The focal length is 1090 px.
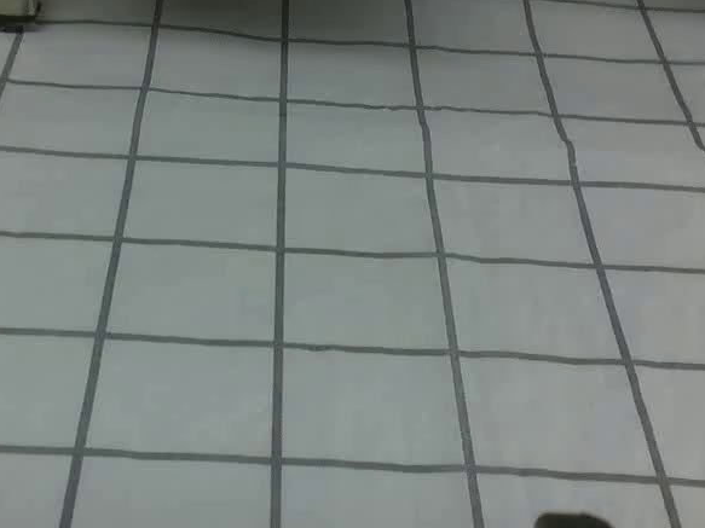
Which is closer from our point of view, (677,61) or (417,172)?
(417,172)

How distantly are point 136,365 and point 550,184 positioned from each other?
15.4cm

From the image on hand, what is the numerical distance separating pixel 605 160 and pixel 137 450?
194mm

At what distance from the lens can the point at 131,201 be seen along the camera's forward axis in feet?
1.09

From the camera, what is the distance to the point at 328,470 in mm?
263

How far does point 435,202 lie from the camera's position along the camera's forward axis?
348 millimetres

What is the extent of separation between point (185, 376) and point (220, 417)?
0.02 metres

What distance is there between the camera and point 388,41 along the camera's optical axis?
41.6 cm

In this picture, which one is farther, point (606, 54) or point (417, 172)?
point (606, 54)

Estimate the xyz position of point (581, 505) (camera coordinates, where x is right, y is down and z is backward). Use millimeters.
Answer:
(55, 58, -265)

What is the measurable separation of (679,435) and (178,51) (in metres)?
0.22

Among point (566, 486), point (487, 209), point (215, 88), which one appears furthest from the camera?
point (215, 88)

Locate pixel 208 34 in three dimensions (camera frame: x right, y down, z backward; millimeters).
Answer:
(-53, -85, -407)

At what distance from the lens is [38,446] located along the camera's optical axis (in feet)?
0.85

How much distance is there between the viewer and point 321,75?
0.40 metres

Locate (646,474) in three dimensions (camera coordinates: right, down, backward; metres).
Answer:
(0.073, 0.052, -0.275)

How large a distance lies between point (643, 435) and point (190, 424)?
11.6cm

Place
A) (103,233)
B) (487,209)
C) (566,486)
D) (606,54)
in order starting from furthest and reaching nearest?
1. (606,54)
2. (487,209)
3. (103,233)
4. (566,486)

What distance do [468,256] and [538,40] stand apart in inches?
5.28

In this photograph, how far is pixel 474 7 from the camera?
1.450 feet

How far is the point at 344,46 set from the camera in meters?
0.41

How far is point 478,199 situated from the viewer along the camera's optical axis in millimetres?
351

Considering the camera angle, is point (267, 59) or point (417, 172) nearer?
point (417, 172)
